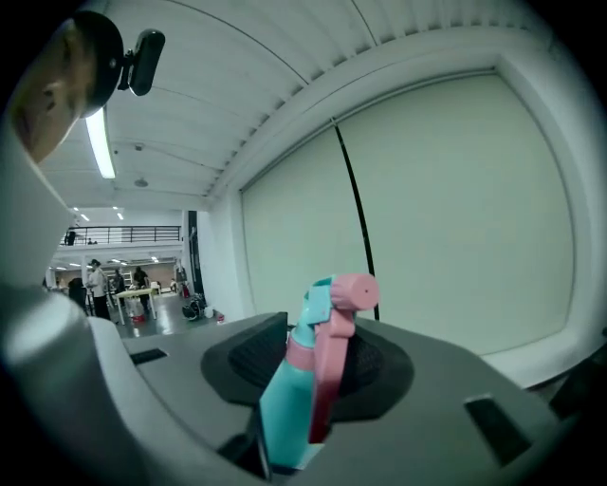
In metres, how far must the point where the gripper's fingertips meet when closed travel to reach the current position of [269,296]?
2.018

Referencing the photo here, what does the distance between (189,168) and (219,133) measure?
926 millimetres

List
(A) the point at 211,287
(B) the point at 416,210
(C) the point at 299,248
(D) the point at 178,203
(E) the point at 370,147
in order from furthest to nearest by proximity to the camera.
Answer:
(A) the point at 211,287, (D) the point at 178,203, (C) the point at 299,248, (E) the point at 370,147, (B) the point at 416,210

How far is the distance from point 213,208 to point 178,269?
15.844ft

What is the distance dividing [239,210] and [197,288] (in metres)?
4.916

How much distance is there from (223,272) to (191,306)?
170.5 cm

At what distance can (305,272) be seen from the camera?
4.898ft

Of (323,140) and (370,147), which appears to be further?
(323,140)

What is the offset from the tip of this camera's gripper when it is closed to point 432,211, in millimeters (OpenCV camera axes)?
(870, -285, 672)

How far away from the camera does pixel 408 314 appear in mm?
885

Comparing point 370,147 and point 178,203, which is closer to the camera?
point 370,147

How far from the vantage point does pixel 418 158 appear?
793 mm

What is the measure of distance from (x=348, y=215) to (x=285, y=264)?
0.933 metres

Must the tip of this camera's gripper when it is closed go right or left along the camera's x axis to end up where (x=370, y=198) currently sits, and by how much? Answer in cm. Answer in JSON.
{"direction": "right", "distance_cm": 51.2}

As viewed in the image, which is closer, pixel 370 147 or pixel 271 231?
pixel 370 147

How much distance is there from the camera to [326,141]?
4.106 ft

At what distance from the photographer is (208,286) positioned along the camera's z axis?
11.076 ft

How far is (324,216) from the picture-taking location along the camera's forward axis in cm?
131.9

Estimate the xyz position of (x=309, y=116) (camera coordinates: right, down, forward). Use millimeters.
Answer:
(32, -1290, 1151)

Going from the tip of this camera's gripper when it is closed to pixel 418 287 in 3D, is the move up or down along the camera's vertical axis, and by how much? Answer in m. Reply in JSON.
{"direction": "down", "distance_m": 0.247}

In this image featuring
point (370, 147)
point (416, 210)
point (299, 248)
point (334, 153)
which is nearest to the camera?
point (416, 210)

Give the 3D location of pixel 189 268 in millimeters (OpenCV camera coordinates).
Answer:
(-5080, 999, 5164)

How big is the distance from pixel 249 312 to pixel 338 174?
2.336 m

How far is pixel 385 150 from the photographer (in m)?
0.933

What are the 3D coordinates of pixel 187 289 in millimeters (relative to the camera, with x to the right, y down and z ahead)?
(-5365, 1979, 5219)

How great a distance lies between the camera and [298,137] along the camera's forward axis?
1.404m

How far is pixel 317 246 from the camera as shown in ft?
4.556
